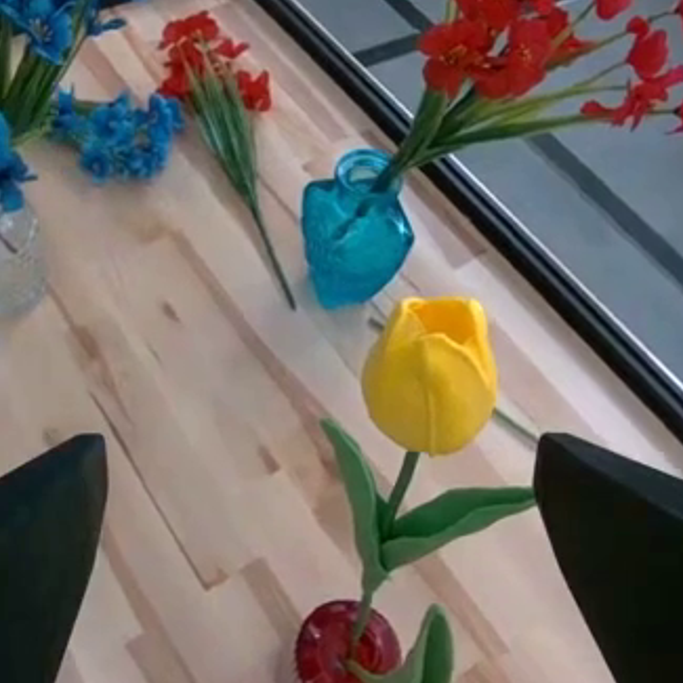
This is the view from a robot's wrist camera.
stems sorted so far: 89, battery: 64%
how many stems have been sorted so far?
89 stems
What depth would a depth sensor at the camera report for the yellow tulip near [431, 375]? I need it in centimeters.
In camera coordinates, the yellow tulip near [431, 375] has a depth of 16.1 cm.
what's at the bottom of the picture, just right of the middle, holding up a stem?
a red glass vase
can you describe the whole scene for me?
several artificial-looking flowers sit on a light wooden surface, some in glass vases and some lying loose. a yellow tulip in a red vase is closest, with red flowers in a blue vase behind it and blue flowers over at the left. two dark gripper fingers come in from the left and right edges.
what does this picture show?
a gripper's view of colorful fake-looking flowers and glass vases on a wooden tabletop.
The yellow tulip near [431, 375]: how wide? I need it in centimeters.
The yellow tulip near [431, 375] measures 3.4 cm across.
